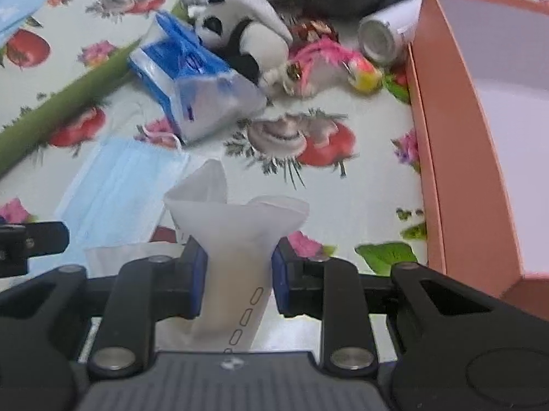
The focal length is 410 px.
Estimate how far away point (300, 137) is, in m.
0.38
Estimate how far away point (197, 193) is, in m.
0.16
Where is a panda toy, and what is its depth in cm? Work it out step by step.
Pixel: (238, 24)
Edge pixels: (207, 1), (286, 62)
Size in the image = √((286 − 207)² + (62 − 1)²) = 100 px
Actual size ≈ 10.8 cm
Distance = focal length × actual size ÷ size in the image = 410 × 10.8 ÷ 100 = 44.3 cm
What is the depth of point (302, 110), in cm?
41.1
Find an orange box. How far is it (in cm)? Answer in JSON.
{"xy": [539, 108], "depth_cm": 38.9}
